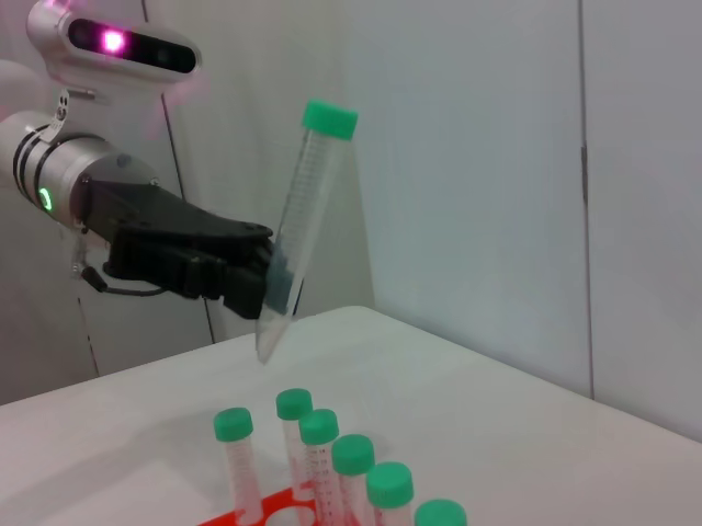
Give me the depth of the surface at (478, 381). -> roughly 67.7 cm
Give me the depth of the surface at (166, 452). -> roughly 61.0 cm
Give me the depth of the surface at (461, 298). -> roughly 77.1 cm
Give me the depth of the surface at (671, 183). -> roughly 49.7 cm
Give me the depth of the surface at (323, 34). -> roughly 120.4 cm
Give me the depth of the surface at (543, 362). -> roughly 67.3 cm
